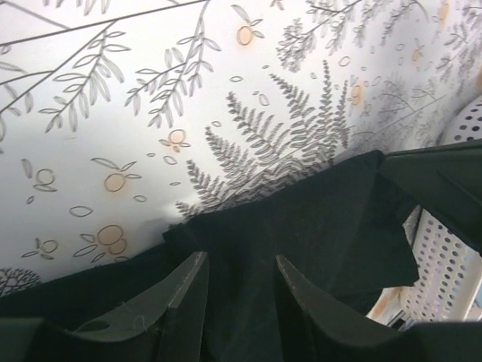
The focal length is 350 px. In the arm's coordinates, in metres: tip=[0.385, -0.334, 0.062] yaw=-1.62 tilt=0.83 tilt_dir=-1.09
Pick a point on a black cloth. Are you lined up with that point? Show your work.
Black cloth: pixel (334, 223)
Going straight down, the gripper lands at: (194, 233)
Error right in the image ≈ 0.094 m
Error up in the image ≈ -0.023 m (measured in the arm's xy plane; from this camera angle, the point appears above the landing spot)
Image right, in the arm's axes = (cos(yaw), sin(yaw)) = (cos(-1.62), sin(-1.62)) = (-0.049, -0.999)
Image up, in the arm's axes = (-sin(yaw), cos(yaw)) = (0.999, -0.049)
Move = error right × image right + error up × image up = 0.094 × (-0.049, -0.999) + (-0.023) × (0.999, -0.049) = (-0.028, -0.093) m
New position = tip + move = (0.385, -0.334) + (-0.028, -0.093) = (0.357, -0.427) m
Length of the move = √((-0.028)² + (-0.093)²) = 0.097 m
Lined up (within 0.02 m)? 0.097 ≥ 0.02, so no
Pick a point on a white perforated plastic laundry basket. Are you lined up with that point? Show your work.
White perforated plastic laundry basket: pixel (451, 269)
Going straight down, the gripper lands at: (194, 233)
Error right in the image ≈ 0.312 m
Error up in the image ≈ -0.153 m
Image right, in the arm's axes = (cos(yaw), sin(yaw)) = (cos(-1.62), sin(-1.62)) = (-0.049, -0.999)
Image up, in the arm's axes = (-sin(yaw), cos(yaw)) = (0.999, -0.049)
Move = error right × image right + error up × image up = 0.312 × (-0.049, -0.999) + (-0.153) × (0.999, -0.049) = (-0.168, -0.304) m
New position = tip + move = (0.385, -0.334) + (-0.168, -0.304) = (0.217, -0.638) m
Length of the move = √((-0.168)² + (-0.304)²) = 0.347 m
Lined up (within 0.02 m)? 0.347 ≥ 0.02, so no
